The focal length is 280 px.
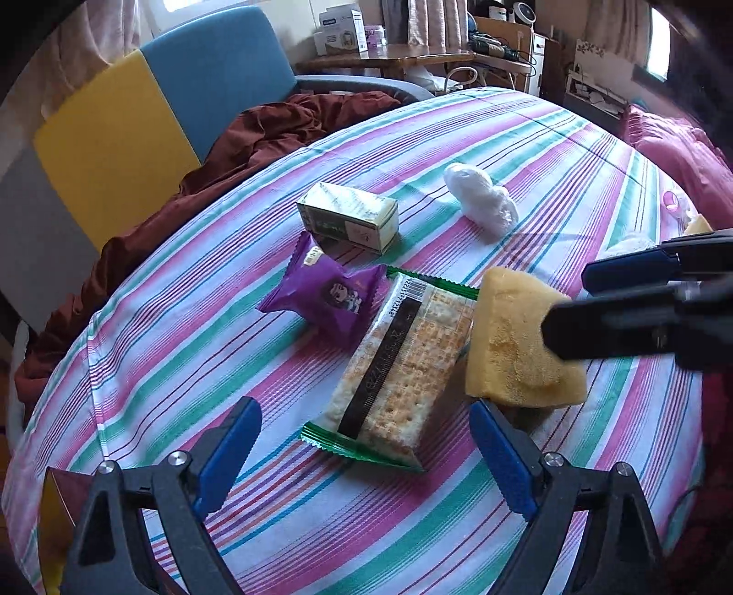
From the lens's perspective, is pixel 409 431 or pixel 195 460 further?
pixel 409 431

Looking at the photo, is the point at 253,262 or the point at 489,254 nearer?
the point at 489,254

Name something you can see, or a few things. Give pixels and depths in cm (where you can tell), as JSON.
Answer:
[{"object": "purple snack packet", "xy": [325, 293], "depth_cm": 15.2}, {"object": "sponge", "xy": [509, 338], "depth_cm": 11.6}, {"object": "cracker packet", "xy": [398, 366], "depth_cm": 13.2}, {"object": "colour-block chair", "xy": [137, 119]}, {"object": "pink curler", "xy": [671, 201]}, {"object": "striped tablecloth", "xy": [192, 347], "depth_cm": 17.5}]

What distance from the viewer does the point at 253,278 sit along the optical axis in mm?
199

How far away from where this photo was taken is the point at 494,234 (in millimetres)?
196

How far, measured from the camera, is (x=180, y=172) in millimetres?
559

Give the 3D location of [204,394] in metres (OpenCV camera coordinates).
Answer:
(-0.104, 0.049, 0.156)

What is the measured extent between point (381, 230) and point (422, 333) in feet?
0.256

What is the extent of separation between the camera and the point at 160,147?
47.6 cm

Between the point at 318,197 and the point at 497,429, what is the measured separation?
0.186 m

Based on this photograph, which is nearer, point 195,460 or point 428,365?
point 195,460

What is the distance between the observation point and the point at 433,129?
11.61 inches

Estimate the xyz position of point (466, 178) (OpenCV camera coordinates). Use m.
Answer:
(0.075, -0.105, 0.180)

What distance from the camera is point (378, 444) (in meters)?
0.118

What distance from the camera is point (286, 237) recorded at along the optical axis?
21.8 centimetres

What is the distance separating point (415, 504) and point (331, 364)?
9.0 centimetres

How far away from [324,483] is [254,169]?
0.338 metres

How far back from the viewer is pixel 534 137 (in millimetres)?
283
